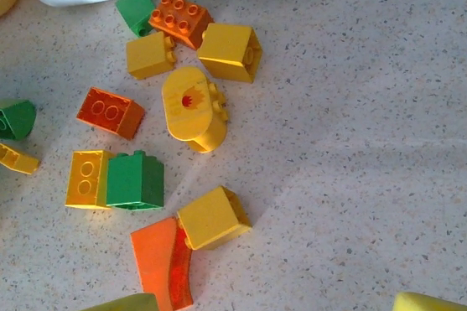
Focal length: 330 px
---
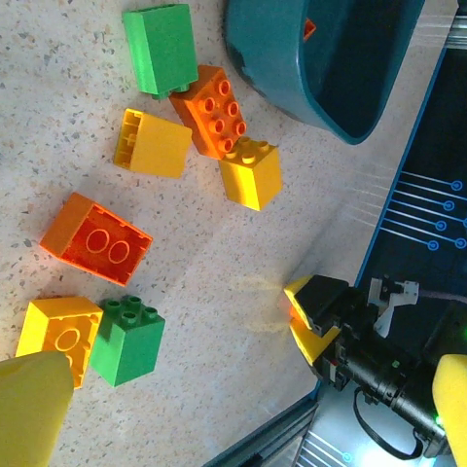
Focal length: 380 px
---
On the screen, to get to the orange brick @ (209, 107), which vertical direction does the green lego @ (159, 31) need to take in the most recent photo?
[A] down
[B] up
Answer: A
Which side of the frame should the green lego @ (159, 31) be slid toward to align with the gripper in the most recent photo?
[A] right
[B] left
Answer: A
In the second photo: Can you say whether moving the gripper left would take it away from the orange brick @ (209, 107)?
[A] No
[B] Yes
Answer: A
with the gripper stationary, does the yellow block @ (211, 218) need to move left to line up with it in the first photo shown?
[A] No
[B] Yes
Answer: A
